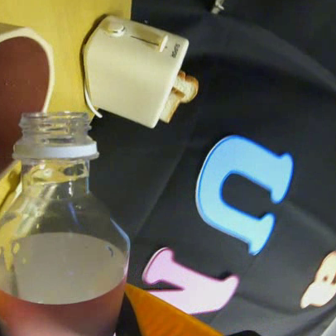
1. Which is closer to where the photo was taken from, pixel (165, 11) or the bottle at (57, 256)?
Should be the bottle at (57, 256).
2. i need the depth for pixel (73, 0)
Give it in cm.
I'd say 30.6cm.
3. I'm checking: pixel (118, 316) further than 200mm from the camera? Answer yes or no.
no
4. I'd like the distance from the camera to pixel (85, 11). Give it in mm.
It's about 357mm away.
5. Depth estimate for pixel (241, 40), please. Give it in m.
Looks like 0.870m.
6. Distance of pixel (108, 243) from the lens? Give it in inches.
I'd say 3.6in.
